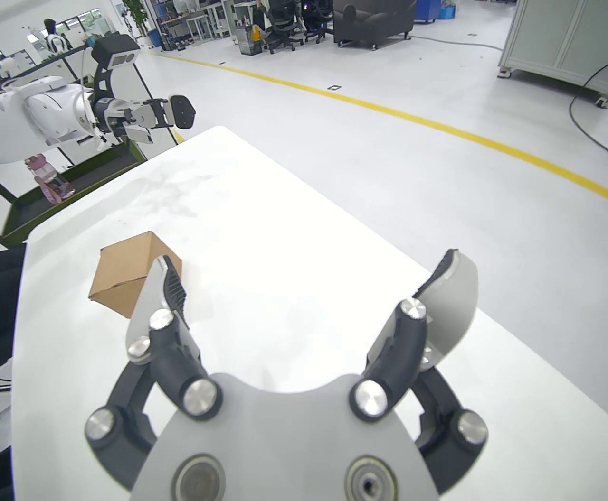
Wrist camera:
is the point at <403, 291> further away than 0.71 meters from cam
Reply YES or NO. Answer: NO
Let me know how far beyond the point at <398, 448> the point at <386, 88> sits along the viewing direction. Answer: about 2.1 meters
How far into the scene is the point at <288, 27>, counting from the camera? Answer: about 2.8 meters
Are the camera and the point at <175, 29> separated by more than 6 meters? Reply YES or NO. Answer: NO
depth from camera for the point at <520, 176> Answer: about 1.2 meters
